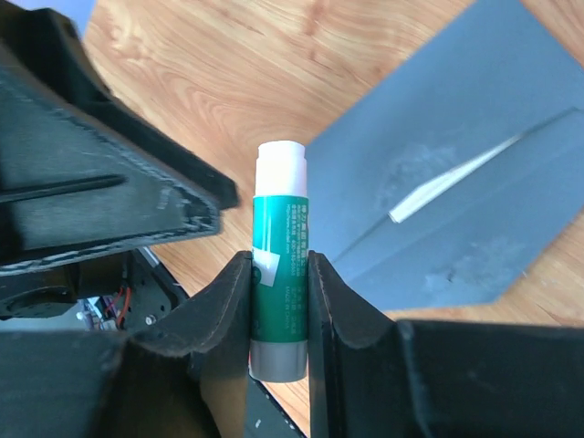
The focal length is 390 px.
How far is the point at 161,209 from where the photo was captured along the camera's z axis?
0.435ft

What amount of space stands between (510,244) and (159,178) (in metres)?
0.208

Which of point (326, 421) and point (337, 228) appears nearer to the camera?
point (326, 421)

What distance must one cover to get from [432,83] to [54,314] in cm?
38.9

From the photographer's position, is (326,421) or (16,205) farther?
(16,205)

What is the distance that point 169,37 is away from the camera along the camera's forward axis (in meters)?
0.413

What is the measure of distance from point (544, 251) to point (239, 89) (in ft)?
0.898

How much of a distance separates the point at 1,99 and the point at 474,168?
25.1 cm

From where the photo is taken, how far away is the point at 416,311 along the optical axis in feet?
0.908

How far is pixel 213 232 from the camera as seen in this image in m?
0.137

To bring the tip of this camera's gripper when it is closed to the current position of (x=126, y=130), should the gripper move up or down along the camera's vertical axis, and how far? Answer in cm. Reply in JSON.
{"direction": "up", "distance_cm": 5.7}

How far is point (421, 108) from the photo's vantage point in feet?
0.900

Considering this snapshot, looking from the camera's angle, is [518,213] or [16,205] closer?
[16,205]

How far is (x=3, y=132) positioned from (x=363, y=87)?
0.790 feet

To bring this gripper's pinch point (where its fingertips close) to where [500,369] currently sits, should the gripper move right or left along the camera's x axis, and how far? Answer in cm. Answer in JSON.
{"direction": "right", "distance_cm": 2.9}

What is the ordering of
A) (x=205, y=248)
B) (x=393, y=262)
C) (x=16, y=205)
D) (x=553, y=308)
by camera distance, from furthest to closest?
(x=205, y=248), (x=393, y=262), (x=553, y=308), (x=16, y=205)

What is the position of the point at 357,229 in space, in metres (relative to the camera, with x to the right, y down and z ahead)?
(0.049, 0.008, 0.299)

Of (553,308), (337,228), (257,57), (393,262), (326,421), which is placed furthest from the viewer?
(257,57)

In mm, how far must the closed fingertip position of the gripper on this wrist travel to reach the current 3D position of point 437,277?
163

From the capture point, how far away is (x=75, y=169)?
127 mm

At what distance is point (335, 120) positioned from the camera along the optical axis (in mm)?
311

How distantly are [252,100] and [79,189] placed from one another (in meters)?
0.250

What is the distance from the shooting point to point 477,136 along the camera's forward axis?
255 mm

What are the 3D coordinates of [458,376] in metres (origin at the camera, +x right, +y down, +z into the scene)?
(0.014, 0.013, 0.032)

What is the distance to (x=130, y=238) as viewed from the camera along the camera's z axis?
13.3 cm

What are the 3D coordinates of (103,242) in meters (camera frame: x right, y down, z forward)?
(-0.065, 0.008, 0.132)

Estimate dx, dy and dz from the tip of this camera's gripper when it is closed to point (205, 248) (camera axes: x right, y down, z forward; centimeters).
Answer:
(-7.4, 1.2, 23.7)
